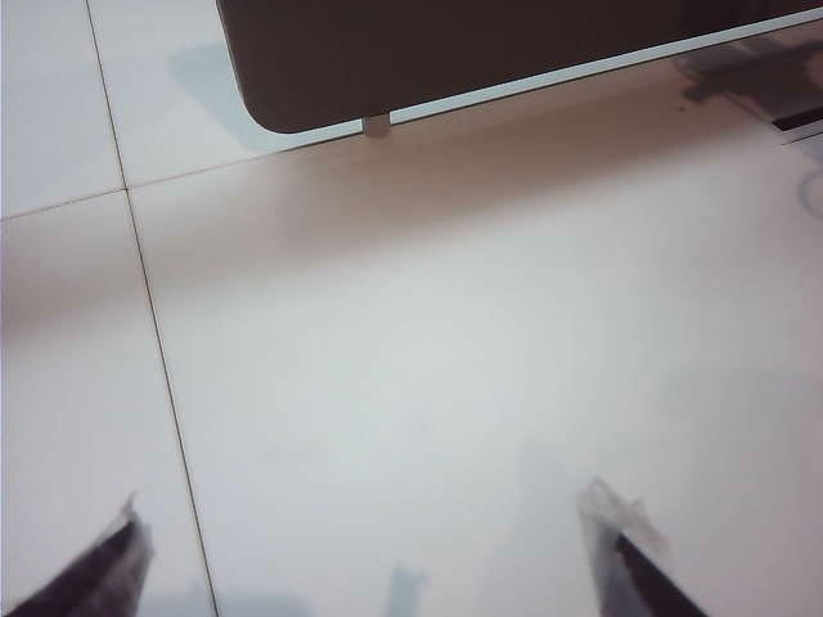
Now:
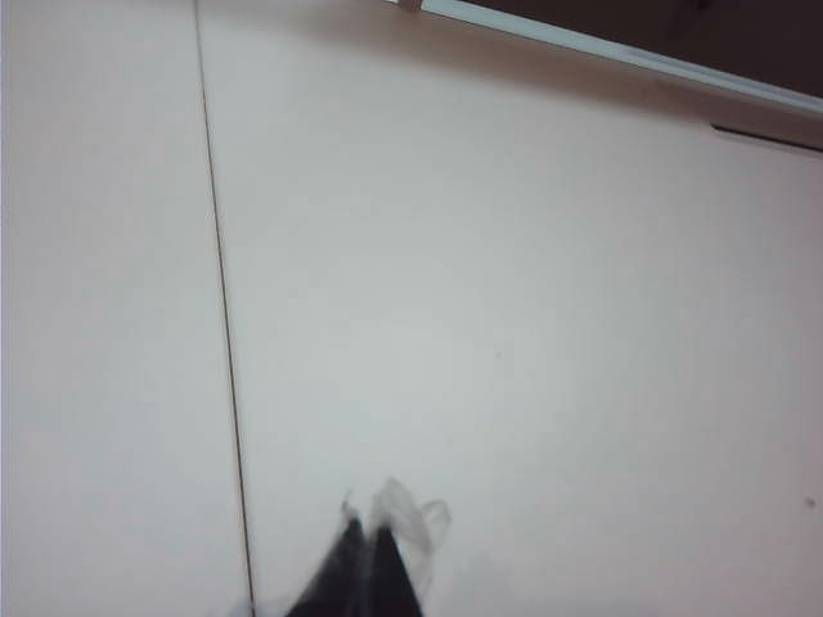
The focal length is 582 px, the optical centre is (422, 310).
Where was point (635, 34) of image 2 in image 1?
[657, 31]
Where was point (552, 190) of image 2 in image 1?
[602, 390]
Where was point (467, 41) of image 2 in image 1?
[456, 146]
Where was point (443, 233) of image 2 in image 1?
[486, 558]
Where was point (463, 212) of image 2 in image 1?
[503, 501]
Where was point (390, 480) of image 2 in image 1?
out of view
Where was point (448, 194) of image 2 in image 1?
[480, 475]
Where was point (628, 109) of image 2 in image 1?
[670, 159]
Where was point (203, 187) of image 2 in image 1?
out of view
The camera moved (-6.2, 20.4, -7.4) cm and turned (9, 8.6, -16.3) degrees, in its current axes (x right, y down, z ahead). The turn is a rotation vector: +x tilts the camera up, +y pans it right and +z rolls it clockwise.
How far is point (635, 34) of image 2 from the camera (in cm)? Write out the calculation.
Match in image 1: (657, 31)
Lens distortion: small
With the camera's turn undone = (657, 31) rotated by (-9, -8.6, 16.3) degrees = (601, 203)
Shift in y = 203 - 34 = 169 px
Pixels from centre = 203 - 310 = -107 px
Depth = (focal length × move down - pixels from centre × move ahead) / shift = (582 × 20.4 - (-107) × (-7.4)) / 169 = (11872.8 - 791.8) / 169 = 11081 / 169 = 65.6 cm
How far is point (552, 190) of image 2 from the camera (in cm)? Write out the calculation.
Match in image 1: (602, 390)
Lens distortion: small
With the camera's turn undone = (602, 390) rotated by (-9, -8.6, 16.3) degrees = (474, 517)
Shift in y = 517 - 190 = 327 px
Pixels from centre = 517 - 310 = 207 px
Depth = (focal length × move down - pixels from centre × move ahead) / shift = (582 × 20.4 - 207 × (-7.4)) / 327 = (11872.8 - (-1531.8)) / 327 = 13404.6 / 327 = 41.0 cm
